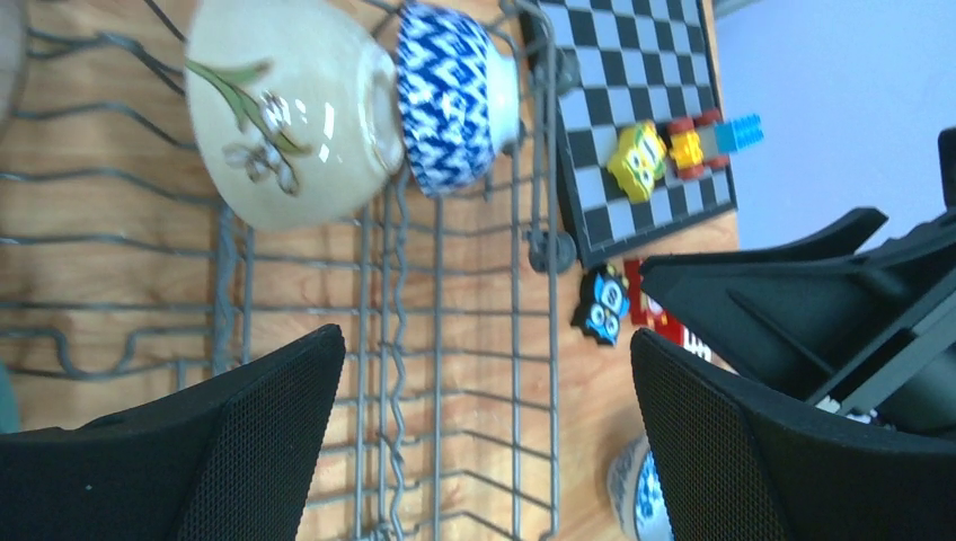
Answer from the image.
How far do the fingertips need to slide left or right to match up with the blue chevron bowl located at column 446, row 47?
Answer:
Left: 0.023 metres
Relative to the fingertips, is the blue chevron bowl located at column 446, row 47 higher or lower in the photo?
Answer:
Higher
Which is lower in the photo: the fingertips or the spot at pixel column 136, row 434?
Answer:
The spot at pixel column 136, row 434
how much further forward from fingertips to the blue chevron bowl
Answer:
Approx. 0.171 metres
